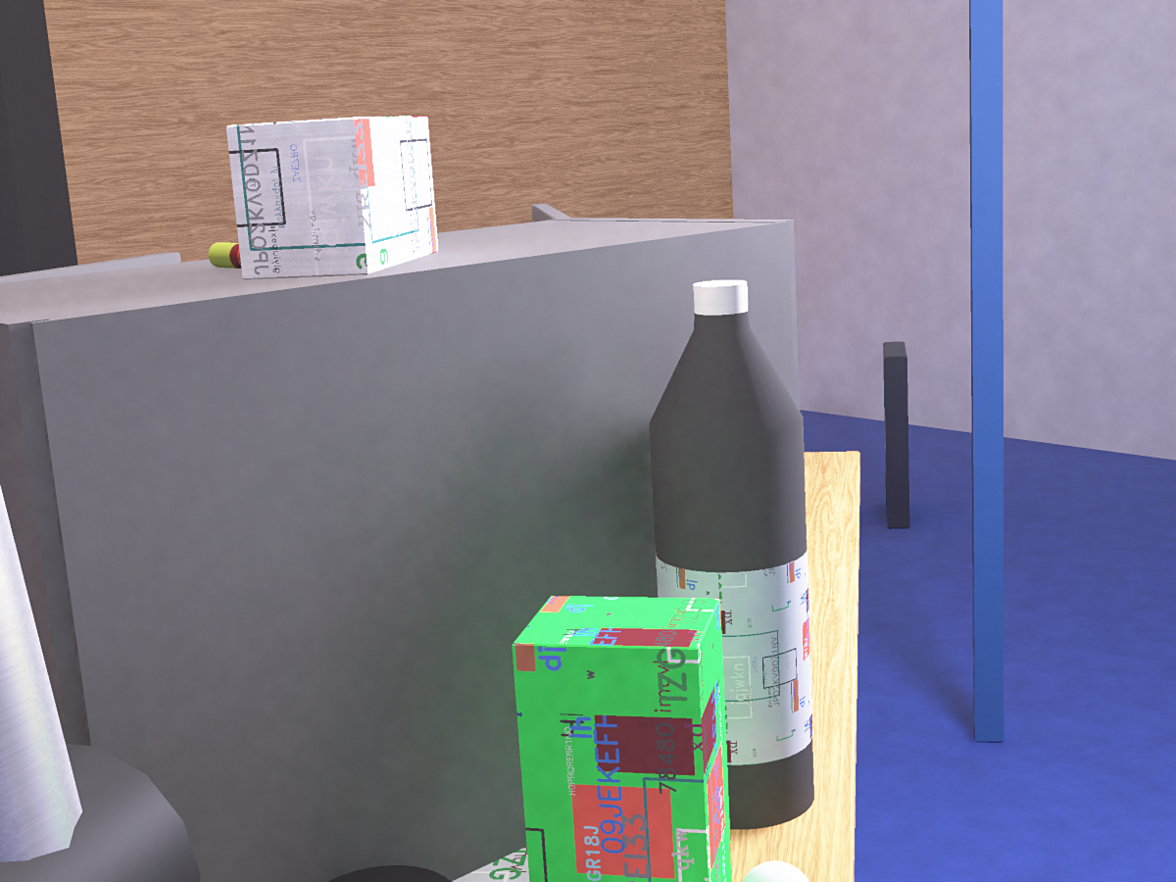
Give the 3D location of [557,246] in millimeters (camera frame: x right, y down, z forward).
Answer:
(-18, -113, 857)

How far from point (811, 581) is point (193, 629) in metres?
0.717

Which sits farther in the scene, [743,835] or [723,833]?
[743,835]

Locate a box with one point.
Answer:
[332, 195]

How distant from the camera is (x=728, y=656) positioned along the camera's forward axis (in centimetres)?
83.3

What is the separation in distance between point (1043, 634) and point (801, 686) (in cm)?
219.5

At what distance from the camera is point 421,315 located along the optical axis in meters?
0.758

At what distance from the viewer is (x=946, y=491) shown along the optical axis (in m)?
4.008

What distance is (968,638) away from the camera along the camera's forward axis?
9.519 ft

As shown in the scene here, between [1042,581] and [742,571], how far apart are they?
101.03 inches

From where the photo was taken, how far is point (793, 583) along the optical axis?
0.838 meters

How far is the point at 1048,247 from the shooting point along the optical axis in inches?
172.24

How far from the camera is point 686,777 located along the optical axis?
66.5cm

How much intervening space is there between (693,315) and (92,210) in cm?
319.0

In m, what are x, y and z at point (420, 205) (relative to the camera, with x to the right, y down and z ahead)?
(-0.094, -0.133, 0.838)

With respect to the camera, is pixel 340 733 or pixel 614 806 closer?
pixel 614 806

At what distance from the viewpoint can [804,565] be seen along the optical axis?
84.8cm

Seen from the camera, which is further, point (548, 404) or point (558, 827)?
point (548, 404)
